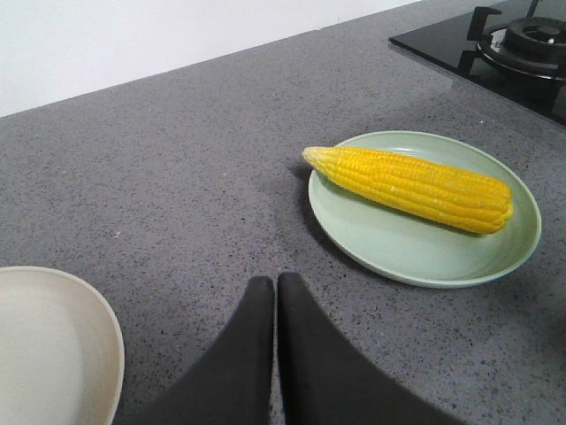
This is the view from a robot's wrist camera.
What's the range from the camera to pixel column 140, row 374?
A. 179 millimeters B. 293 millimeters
B
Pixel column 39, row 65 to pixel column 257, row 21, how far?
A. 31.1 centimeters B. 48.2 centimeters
A
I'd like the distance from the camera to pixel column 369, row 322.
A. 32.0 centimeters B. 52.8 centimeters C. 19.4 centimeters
A
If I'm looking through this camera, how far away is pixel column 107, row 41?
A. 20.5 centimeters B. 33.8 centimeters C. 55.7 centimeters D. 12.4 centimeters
C
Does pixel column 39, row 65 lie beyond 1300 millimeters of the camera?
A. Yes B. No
B
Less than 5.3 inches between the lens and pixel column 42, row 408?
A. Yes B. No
B
